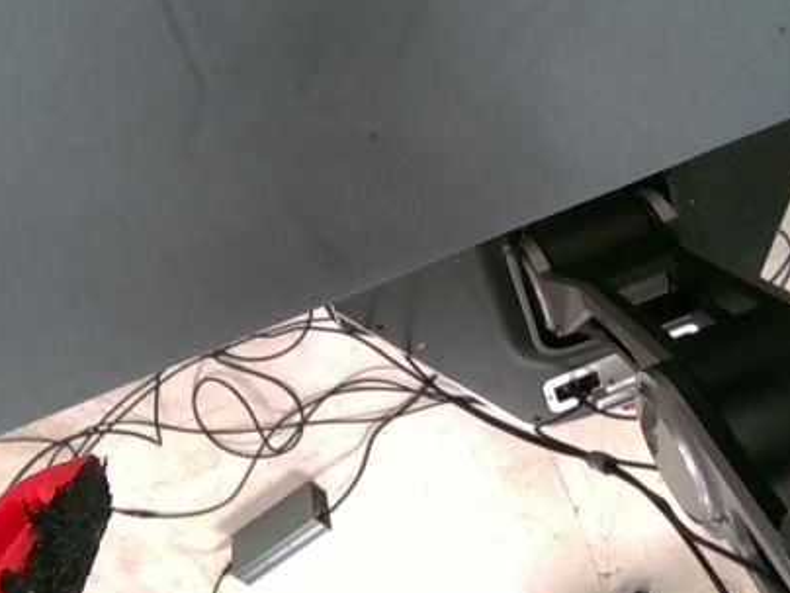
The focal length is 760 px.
Question: Estimate the small grey box located at x=276, y=533's real width, not how big it looks in the image. I need it in m.
Answer: 0.10 meters

